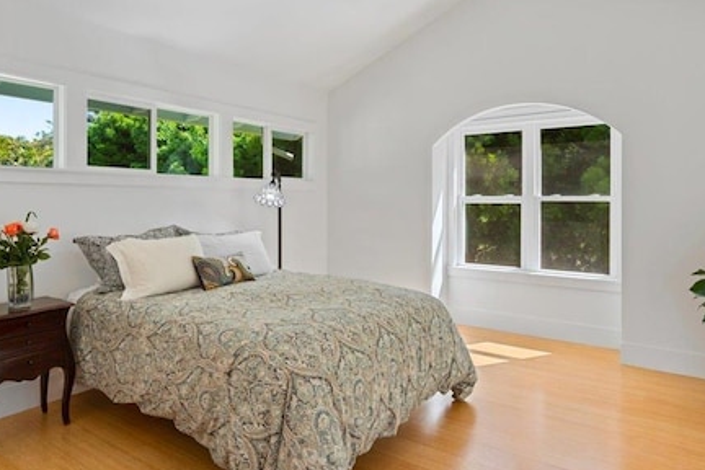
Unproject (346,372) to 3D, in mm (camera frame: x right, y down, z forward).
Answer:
(-26, 587, 2256)

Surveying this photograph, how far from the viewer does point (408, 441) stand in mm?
2779

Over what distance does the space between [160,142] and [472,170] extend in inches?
120

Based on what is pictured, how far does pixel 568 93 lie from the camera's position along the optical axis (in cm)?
417

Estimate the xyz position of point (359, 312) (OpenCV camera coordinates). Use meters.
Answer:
(0.03, 0.38, 2.62)

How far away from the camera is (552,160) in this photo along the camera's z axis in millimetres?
4843

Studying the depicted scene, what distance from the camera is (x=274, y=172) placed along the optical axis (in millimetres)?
4740

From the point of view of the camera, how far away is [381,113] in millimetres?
5231

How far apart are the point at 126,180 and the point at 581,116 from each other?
12.6 feet

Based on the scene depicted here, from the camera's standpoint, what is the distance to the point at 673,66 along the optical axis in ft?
12.2

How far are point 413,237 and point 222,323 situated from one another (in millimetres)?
2995

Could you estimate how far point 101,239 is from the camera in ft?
10.7

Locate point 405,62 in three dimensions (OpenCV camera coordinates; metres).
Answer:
(0.53, -1.72, 5.05)

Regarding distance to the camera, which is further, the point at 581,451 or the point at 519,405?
the point at 519,405

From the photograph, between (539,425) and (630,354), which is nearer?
(539,425)

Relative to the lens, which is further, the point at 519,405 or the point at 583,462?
the point at 519,405

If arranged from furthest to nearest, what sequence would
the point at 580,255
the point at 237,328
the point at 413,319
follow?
the point at 580,255
the point at 413,319
the point at 237,328

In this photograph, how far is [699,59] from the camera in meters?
3.61

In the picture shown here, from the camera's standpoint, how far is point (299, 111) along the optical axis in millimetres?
5194

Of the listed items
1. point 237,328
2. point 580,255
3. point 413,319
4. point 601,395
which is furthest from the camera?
point 580,255

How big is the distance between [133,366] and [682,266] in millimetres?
3709

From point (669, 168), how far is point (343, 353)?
2971mm

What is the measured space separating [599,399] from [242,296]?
2.33m
